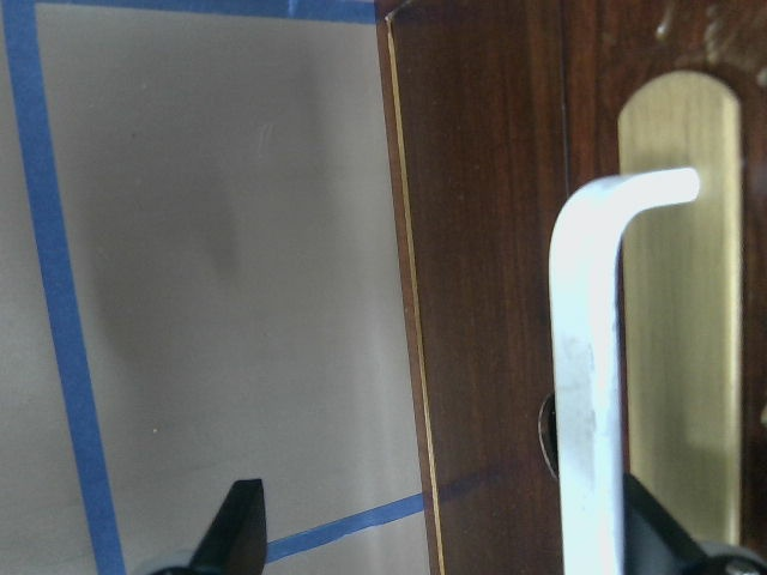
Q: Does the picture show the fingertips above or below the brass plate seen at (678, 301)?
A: Below
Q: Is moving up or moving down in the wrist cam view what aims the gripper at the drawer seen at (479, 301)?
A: Up
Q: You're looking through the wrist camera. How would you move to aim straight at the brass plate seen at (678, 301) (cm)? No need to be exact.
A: Right by 6 centimetres, up by 6 centimetres
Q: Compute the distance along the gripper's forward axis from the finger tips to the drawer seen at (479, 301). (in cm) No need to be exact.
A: Around 6 centimetres
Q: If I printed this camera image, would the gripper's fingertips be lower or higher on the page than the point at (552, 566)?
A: Higher
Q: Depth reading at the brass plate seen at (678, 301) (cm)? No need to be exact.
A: Around 13 centimetres
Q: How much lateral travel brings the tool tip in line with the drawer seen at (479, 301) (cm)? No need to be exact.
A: Right by 2 centimetres
